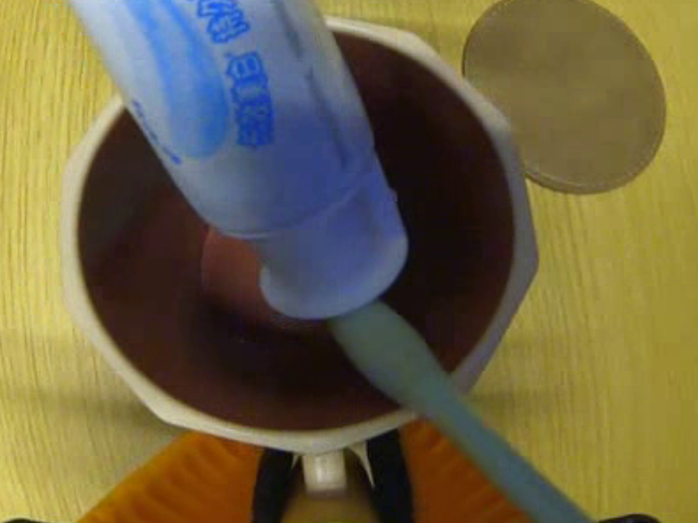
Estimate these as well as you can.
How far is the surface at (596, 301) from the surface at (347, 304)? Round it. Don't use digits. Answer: Seventeen centimetres
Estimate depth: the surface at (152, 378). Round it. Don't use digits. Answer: Nine centimetres
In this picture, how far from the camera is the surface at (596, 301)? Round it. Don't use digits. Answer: Twenty-three centimetres
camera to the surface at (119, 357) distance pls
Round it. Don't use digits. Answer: Nine centimetres
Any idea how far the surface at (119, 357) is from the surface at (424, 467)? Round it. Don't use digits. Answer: Six centimetres
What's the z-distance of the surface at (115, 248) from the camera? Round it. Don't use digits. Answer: Eleven centimetres
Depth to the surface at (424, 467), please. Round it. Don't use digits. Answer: Ten centimetres
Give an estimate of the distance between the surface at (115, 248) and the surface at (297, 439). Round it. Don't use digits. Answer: Five centimetres
